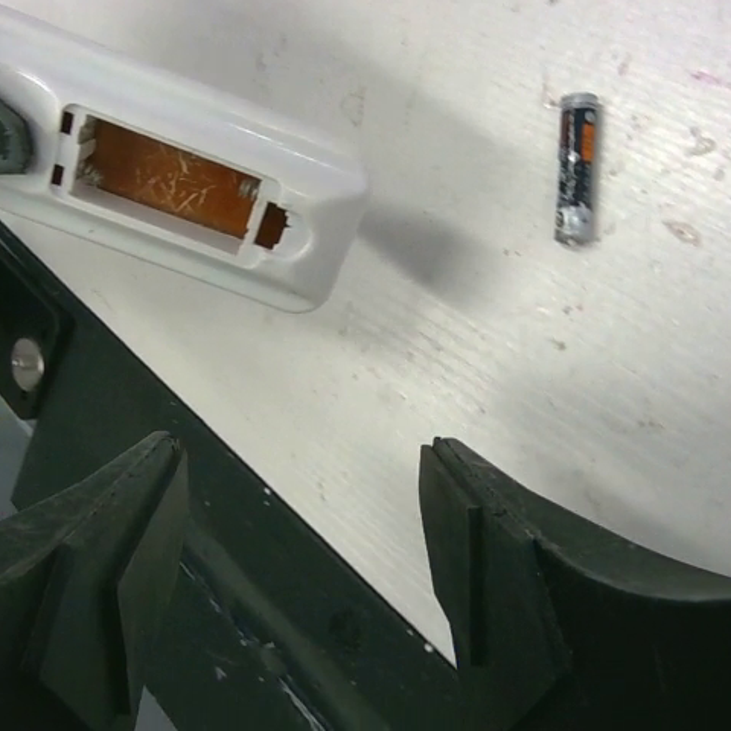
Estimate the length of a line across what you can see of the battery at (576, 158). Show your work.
Actual size ≈ 4.4 cm
Edges: (573, 246), (580, 93)
Size in the image = √((580 - 573)² + (246 - 93)²) = 153 px
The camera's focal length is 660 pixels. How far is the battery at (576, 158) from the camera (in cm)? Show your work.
Distance = focal length · actual size / size in the image = 660 · 4.4 / 153 = 19.0 cm
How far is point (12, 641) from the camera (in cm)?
6.4
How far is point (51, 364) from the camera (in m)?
0.357
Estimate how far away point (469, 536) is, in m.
0.105
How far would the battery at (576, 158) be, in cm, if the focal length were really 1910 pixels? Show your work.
Distance = focal length · actual size / size in the image = 1910 · 4.4 / 153 = 54.9 cm
